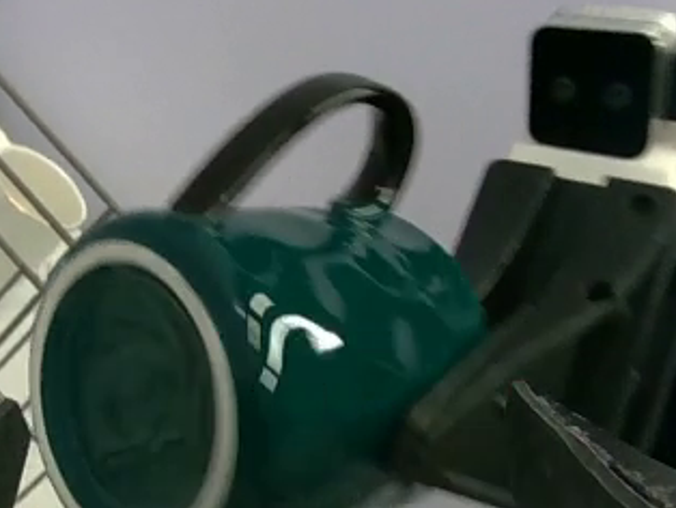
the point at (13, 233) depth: 61.2 cm
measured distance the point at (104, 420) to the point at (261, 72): 68.2 cm
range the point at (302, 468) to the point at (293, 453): 0.4 cm
